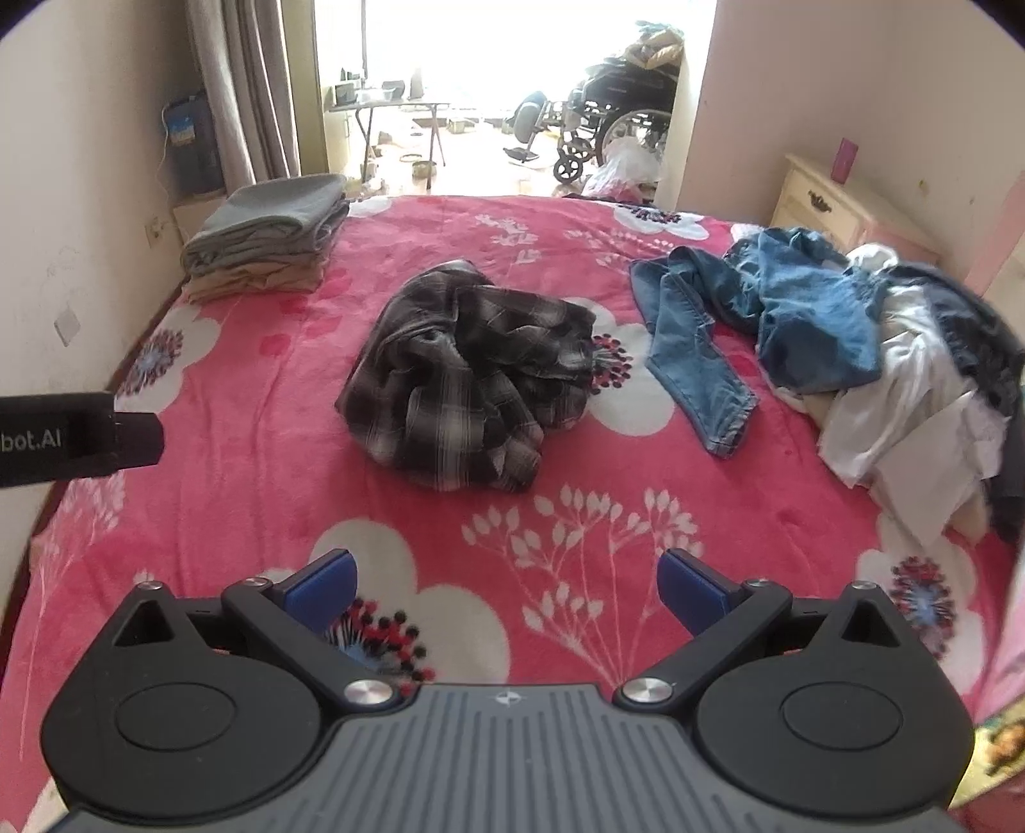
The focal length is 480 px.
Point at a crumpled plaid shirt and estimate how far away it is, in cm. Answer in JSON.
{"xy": [465, 385], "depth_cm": 37.0}
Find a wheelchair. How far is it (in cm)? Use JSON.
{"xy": [615, 122], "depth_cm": 176.8}
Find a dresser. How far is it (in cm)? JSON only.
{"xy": [827, 206], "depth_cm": 113.6}
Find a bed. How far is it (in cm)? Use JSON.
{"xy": [270, 462], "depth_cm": 42.6}
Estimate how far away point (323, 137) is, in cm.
165.8
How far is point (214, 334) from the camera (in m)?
0.553
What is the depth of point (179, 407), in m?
0.467
